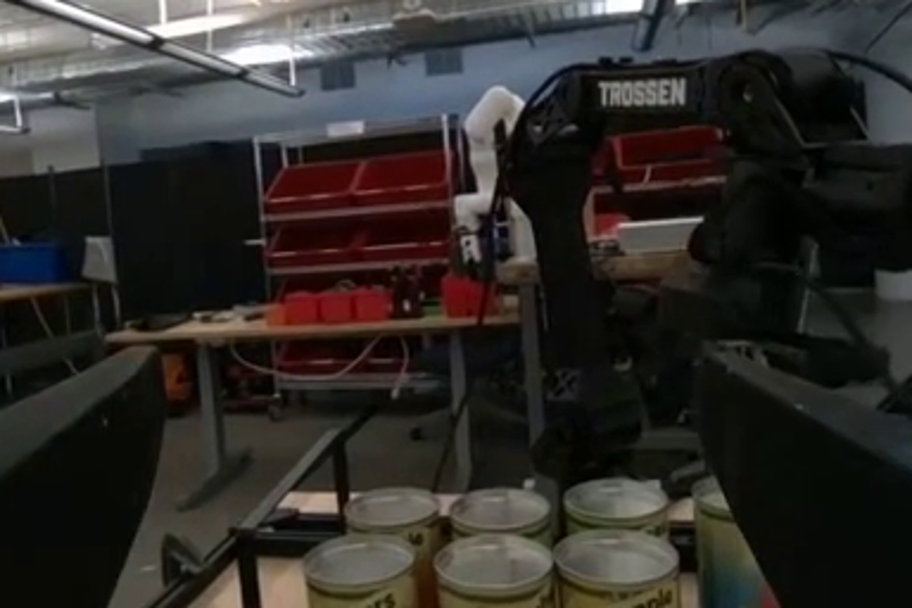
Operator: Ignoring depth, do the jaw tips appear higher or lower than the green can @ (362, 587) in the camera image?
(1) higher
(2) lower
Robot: 1
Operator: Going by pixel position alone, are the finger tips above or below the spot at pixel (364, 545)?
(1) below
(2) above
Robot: 2
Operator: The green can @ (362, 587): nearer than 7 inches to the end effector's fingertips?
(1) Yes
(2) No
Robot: 2
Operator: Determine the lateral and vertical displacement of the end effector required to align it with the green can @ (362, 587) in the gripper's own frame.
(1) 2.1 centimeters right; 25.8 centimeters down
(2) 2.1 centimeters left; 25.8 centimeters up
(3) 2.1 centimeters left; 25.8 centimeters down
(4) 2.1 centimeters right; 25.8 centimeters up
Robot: 3
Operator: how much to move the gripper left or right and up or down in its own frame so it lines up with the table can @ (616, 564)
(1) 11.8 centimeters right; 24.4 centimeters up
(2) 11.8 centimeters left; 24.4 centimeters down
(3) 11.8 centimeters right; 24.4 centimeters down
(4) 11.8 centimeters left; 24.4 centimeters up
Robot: 3
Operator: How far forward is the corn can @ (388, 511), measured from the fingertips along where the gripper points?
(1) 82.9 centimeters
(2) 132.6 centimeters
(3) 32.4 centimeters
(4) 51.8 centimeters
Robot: 3
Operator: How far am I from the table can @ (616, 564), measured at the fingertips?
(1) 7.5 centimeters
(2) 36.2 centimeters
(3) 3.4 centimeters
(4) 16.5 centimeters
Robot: 2
